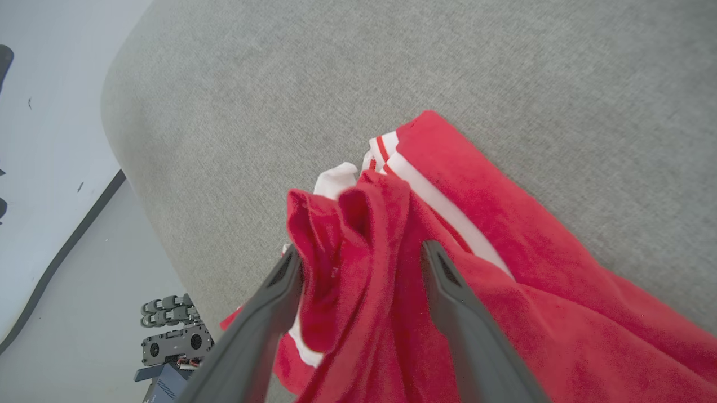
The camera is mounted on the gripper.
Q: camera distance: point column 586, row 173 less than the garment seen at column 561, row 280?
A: No.
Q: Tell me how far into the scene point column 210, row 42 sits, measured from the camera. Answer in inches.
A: Roughly 10.2 inches.
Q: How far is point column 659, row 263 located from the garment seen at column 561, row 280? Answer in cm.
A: Roughly 4.9 centimeters.
